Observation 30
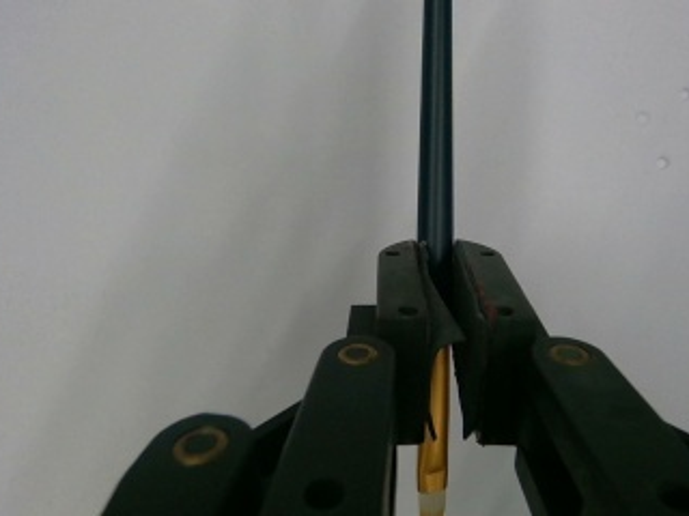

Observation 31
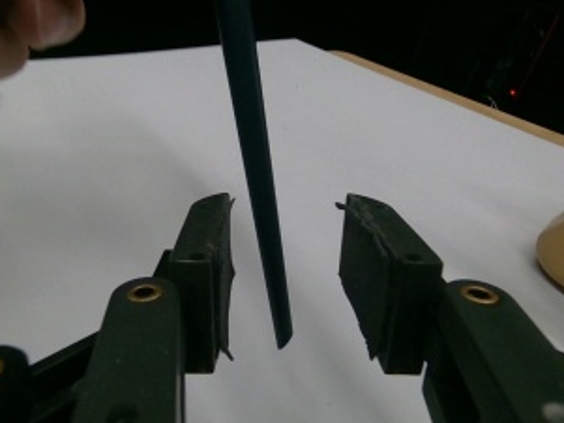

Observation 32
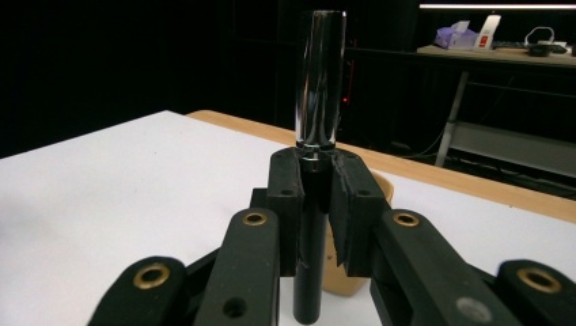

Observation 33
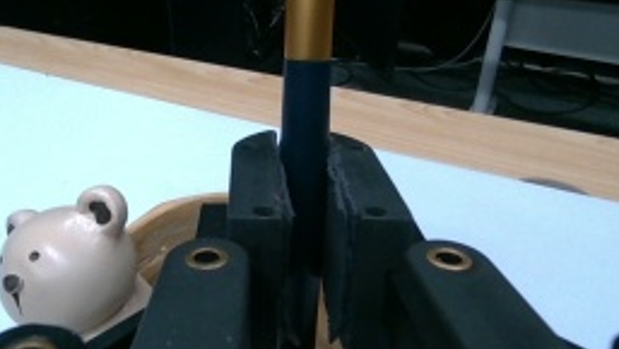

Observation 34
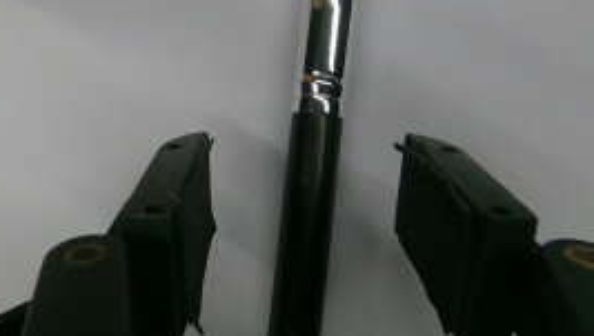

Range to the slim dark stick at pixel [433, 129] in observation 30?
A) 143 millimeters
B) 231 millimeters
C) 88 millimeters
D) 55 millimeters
C
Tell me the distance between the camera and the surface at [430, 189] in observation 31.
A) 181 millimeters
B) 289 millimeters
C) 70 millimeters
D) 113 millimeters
B
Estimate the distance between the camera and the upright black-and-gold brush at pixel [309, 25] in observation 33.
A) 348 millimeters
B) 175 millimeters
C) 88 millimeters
C
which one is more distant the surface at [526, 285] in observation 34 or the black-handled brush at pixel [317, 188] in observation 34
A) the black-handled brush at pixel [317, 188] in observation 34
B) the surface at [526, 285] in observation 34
A
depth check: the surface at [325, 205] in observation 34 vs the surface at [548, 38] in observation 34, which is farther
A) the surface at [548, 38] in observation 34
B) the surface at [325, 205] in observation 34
A
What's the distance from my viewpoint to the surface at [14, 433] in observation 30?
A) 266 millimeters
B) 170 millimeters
B
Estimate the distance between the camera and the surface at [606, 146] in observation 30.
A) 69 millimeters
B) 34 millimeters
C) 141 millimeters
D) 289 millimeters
C
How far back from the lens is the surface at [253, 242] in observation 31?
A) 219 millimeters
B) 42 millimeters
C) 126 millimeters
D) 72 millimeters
A
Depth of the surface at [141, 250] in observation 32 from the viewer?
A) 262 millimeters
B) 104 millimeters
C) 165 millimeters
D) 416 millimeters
A
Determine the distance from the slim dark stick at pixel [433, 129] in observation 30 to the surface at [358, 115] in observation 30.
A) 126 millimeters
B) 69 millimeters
B
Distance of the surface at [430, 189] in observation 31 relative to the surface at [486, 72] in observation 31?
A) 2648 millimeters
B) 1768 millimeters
B
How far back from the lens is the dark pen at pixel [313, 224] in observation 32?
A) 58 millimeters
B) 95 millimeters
B
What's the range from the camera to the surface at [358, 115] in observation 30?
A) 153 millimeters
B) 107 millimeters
A
